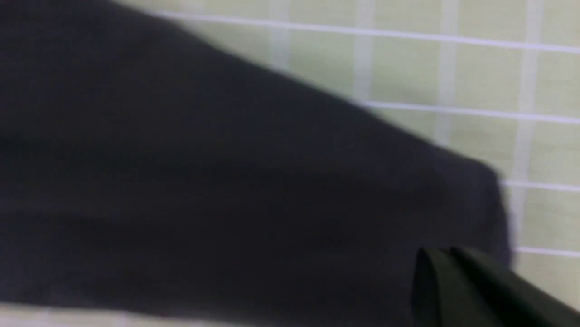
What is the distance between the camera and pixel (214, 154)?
0.233 meters
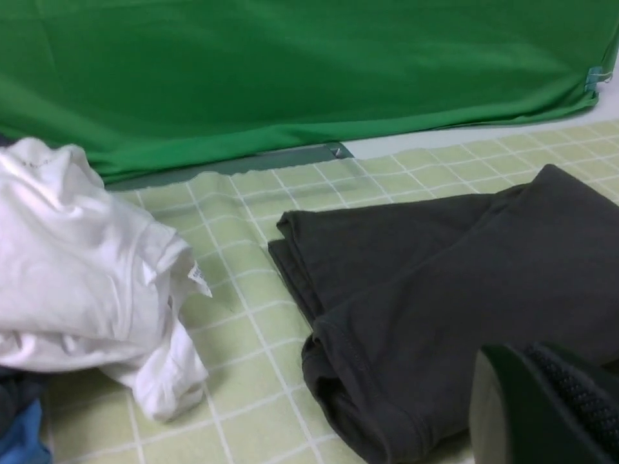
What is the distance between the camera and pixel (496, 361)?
0.107 meters
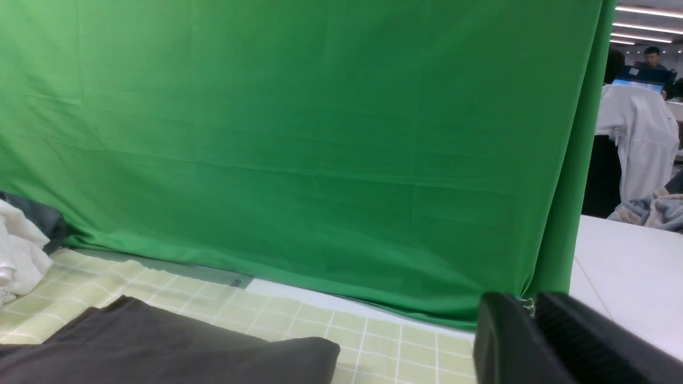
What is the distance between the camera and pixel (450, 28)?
0.611 meters
